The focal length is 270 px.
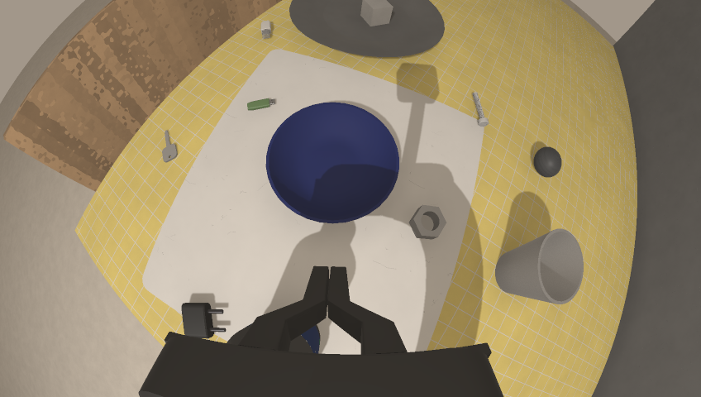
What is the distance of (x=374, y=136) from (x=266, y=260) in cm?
17.4

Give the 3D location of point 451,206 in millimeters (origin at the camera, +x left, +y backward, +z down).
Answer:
(-115, -290, 9)

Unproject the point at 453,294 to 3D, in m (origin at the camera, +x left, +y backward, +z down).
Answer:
(-0.111, -0.262, 0.103)

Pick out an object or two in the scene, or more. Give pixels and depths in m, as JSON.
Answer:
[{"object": "bolt", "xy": [481, 120], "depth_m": 0.316}, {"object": "nut", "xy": [436, 220], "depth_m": 0.275}, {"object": "bowl", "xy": [332, 162], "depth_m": 0.289}, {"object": "plug", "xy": [260, 104], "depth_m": 0.303}, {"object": "cup", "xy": [554, 268], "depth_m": 0.229}, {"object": "ball", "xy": [547, 162], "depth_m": 0.283}]

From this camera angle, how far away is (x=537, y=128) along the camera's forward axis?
0.34 meters

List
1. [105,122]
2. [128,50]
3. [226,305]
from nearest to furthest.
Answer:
[226,305] < [128,50] < [105,122]

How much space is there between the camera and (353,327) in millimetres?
106

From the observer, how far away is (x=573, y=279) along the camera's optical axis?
0.20 m

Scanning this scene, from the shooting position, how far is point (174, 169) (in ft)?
0.91

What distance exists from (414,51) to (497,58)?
180mm

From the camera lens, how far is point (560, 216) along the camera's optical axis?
30.0 cm

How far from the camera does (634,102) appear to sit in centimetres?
40.3

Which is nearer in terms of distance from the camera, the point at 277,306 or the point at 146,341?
the point at 277,306

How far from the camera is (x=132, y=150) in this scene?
0.916 feet

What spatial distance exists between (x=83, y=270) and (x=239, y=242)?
135.4cm

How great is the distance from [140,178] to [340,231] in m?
0.27

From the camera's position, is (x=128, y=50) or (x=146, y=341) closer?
(x=128, y=50)

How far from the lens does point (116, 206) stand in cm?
25.6
